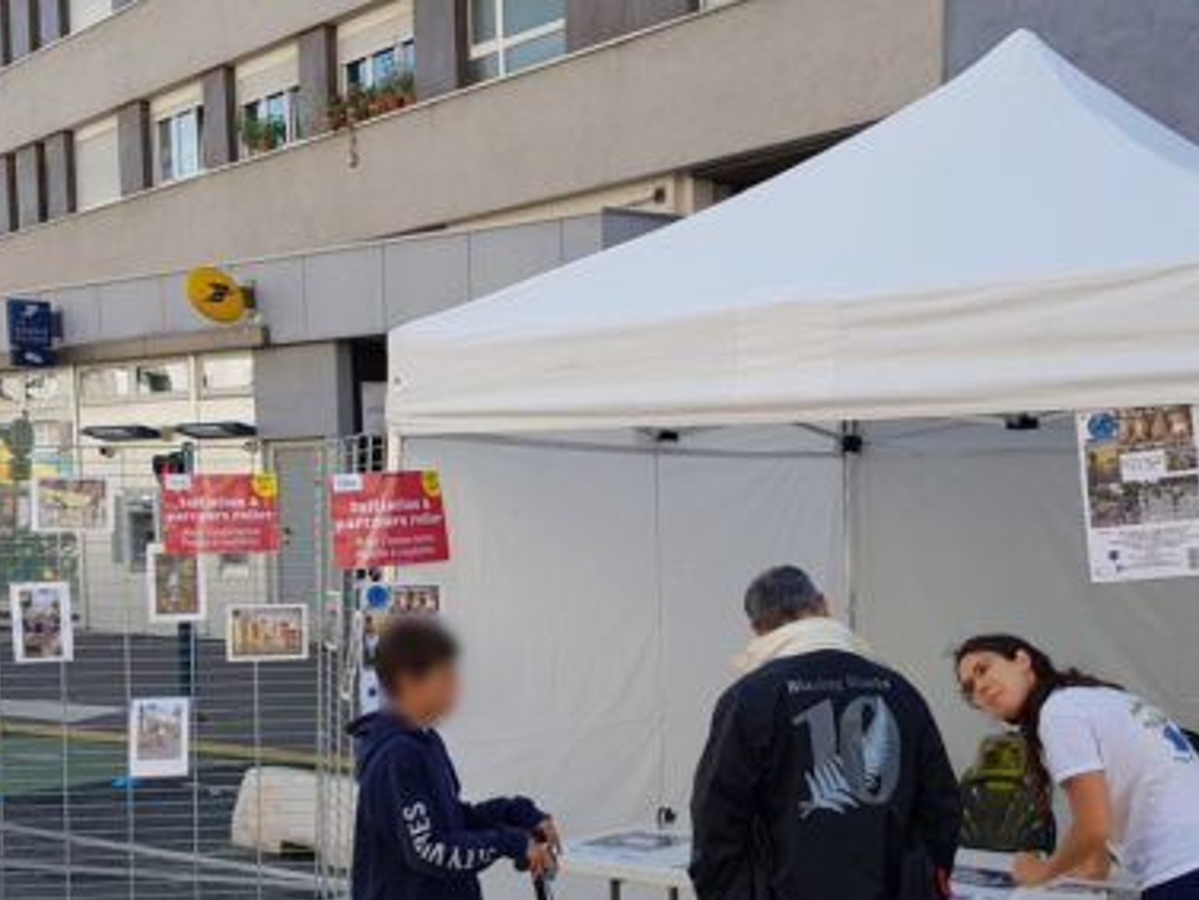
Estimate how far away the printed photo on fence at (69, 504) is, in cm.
652.7
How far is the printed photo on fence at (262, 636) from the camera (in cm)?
638.7
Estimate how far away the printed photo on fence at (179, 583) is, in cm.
652.3
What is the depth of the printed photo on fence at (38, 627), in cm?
658.2
